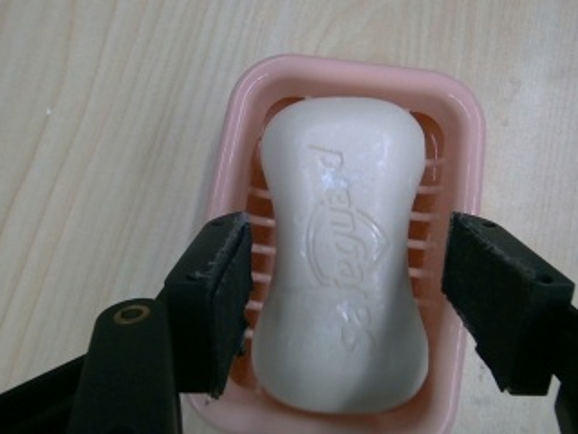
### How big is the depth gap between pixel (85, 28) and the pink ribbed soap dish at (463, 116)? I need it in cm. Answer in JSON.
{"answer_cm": 5.7}

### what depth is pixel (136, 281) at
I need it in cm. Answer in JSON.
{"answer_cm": 15.9}

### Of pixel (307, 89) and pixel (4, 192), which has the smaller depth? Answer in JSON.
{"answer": "pixel (307, 89)"}

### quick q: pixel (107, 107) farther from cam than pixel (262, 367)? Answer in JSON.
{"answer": true}

